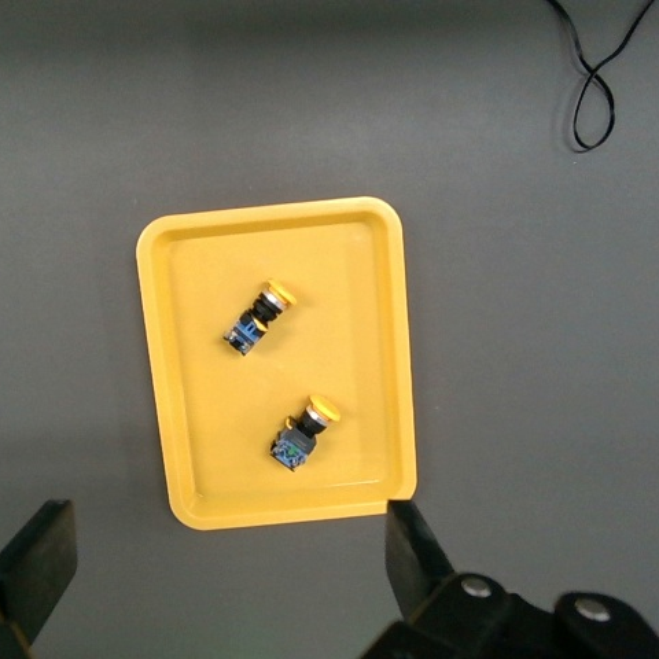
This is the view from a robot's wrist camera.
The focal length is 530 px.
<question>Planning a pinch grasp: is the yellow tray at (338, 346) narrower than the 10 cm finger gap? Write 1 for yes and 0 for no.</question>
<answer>0</answer>
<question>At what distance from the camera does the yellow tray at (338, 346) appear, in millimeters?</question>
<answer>570 mm.</answer>
